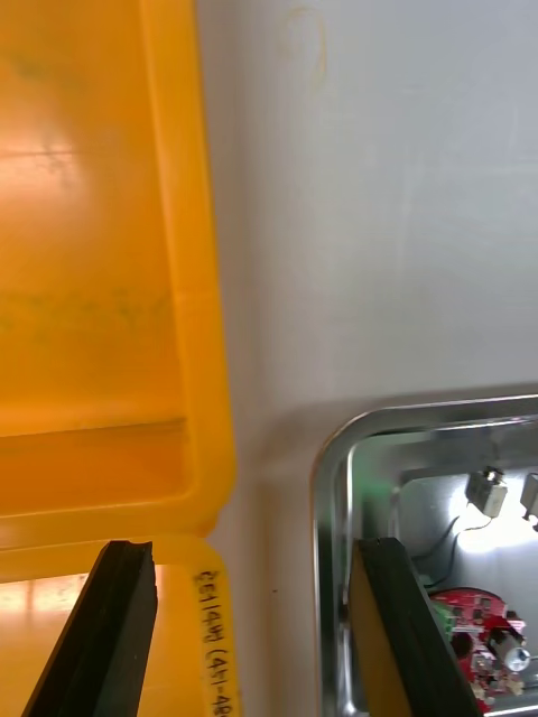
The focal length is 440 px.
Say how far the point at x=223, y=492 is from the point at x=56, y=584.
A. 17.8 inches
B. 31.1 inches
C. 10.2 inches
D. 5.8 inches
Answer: D.
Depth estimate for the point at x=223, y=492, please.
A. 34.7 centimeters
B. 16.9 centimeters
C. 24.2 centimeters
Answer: B.
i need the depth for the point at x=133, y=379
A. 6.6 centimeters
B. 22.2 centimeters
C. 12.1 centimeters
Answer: B.
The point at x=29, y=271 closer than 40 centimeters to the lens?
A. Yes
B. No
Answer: A.
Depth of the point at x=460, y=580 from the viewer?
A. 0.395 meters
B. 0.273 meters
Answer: B.
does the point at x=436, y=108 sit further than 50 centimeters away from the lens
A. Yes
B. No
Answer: B.
